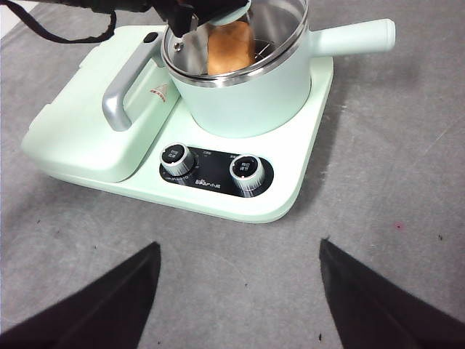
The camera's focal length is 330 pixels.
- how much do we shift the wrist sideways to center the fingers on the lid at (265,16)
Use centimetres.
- 3 cm to the right
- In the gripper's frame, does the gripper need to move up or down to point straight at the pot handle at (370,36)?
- up
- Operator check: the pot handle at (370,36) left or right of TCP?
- right
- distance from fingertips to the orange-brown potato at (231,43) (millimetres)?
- 280 mm
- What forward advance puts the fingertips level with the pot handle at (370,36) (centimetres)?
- 25 cm
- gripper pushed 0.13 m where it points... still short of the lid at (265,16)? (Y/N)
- Y
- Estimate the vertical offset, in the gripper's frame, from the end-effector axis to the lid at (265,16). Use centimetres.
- 10 cm up
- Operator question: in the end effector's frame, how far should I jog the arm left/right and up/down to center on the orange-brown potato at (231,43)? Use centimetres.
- 1 cm to the left / 7 cm up
